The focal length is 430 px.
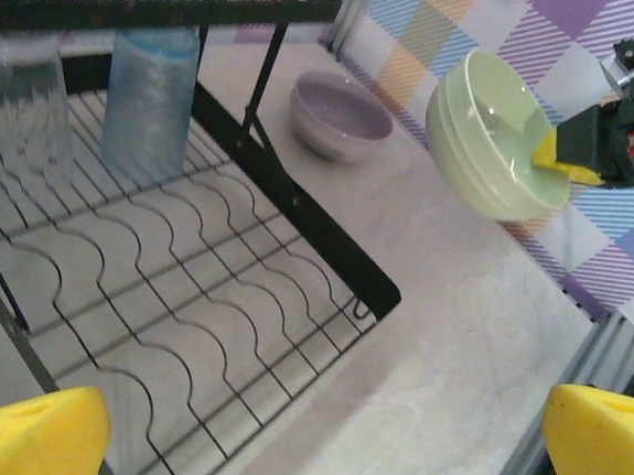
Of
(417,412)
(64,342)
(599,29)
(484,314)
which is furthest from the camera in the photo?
(599,29)

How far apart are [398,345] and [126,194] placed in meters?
0.33

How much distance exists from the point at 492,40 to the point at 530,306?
443 mm

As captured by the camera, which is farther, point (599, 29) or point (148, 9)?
point (599, 29)

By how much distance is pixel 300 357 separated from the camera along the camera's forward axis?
1.344 ft

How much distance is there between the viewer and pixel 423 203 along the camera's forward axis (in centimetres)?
66.7

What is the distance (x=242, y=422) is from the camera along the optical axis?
0.36 meters

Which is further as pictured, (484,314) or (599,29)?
(599,29)

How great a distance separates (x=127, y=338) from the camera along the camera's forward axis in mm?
356

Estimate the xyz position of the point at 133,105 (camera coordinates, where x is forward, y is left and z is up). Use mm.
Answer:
(380, 160, 116)

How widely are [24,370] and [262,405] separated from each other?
18.4 cm

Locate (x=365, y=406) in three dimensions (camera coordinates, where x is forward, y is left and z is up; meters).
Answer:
(0.411, -0.047, -0.162)

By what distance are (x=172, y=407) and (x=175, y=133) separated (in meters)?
0.25

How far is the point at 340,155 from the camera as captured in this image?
602 mm

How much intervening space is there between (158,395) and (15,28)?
0.27 m

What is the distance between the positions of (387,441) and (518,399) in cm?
19.5

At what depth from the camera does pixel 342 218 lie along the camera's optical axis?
0.57m

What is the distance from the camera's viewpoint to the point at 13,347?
32.2cm

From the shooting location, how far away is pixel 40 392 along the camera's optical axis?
31.1 centimetres

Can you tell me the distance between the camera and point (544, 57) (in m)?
0.68

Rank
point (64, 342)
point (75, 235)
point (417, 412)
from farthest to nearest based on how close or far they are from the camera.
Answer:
1. point (417, 412)
2. point (75, 235)
3. point (64, 342)

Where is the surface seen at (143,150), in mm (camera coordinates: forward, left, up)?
(415, 165, 83)
